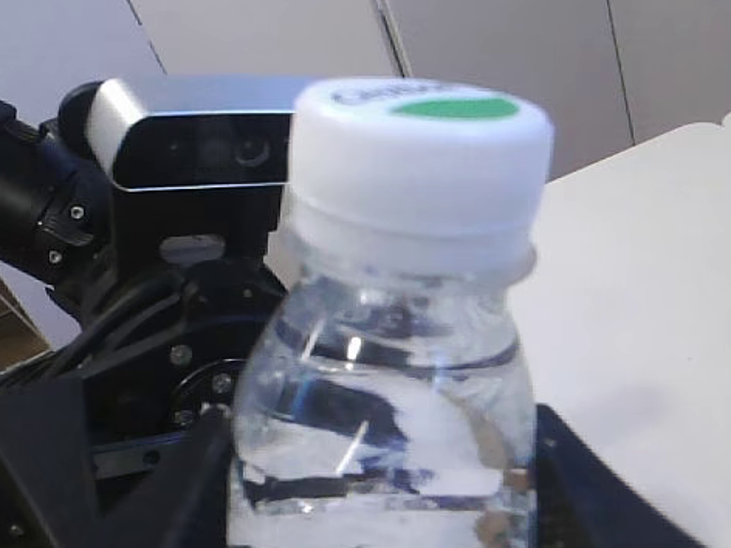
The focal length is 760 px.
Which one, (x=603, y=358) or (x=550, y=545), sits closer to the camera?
(x=550, y=545)

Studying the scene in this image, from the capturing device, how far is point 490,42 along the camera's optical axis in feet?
4.335

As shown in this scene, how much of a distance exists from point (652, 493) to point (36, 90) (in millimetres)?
1125

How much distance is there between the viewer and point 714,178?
75.8 centimetres

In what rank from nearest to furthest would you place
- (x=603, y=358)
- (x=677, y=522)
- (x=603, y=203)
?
1. (x=677, y=522)
2. (x=603, y=358)
3. (x=603, y=203)

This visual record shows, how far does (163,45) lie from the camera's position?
1262 millimetres

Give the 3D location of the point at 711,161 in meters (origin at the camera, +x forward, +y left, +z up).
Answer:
(0.787, -0.360, 0.117)

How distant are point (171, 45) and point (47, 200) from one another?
1021 millimetres

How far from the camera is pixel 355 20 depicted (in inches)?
48.59

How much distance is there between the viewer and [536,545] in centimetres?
9.8

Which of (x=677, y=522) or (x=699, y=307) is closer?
(x=677, y=522)

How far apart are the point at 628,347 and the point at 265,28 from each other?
870 millimetres

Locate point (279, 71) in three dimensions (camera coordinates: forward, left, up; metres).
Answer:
(1.274, 0.144, 0.338)

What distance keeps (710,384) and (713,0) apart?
43.22 inches

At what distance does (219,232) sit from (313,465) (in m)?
0.164

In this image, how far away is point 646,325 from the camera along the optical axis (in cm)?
61.3

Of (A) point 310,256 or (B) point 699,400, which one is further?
(B) point 699,400

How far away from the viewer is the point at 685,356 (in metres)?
0.571

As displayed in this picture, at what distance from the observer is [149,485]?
3.64 inches

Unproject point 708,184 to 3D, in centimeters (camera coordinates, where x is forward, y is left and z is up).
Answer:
(75.3, -34.2, 8.9)

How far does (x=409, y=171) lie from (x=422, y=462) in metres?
0.036

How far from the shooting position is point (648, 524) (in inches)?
3.24

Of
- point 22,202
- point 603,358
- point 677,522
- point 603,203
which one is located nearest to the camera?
point 22,202
